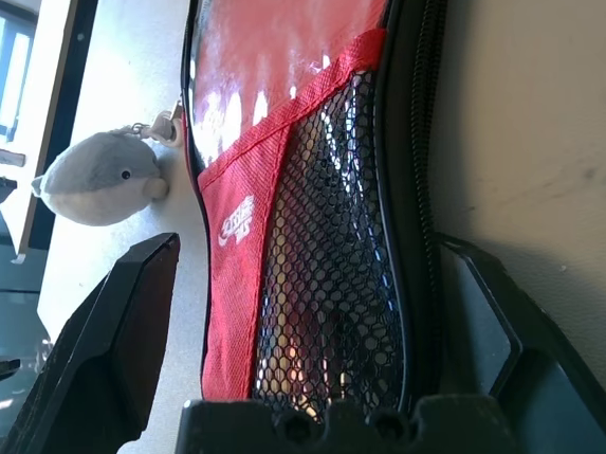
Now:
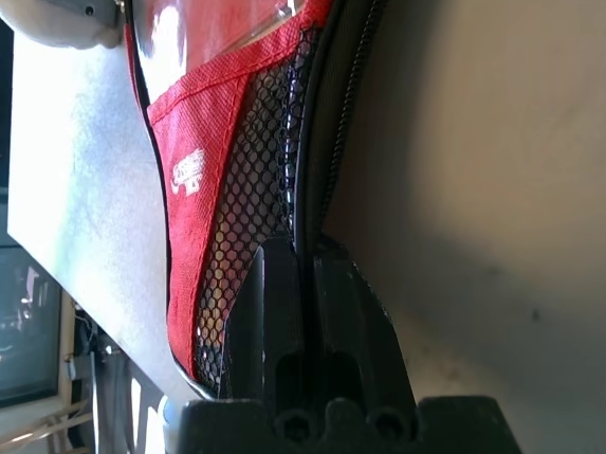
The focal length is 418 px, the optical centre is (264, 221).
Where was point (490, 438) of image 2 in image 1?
on the gripper
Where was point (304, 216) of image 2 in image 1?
moved
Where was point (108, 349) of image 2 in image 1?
hidden
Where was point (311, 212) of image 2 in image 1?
moved
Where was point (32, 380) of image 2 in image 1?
hidden
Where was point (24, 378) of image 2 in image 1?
hidden
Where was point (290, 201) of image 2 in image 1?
moved
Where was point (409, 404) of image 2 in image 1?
on the gripper
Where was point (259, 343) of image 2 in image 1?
on the gripper
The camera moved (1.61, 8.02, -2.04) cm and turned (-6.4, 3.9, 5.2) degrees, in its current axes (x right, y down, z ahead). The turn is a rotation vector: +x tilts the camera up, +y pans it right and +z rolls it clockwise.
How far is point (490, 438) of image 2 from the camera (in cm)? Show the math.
In image 1: it moves with the camera, so can't triangulate
Depth: about 5.5 cm
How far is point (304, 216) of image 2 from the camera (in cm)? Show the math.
In image 1: it moved, so can't triangulate
Depth: about 11.1 cm
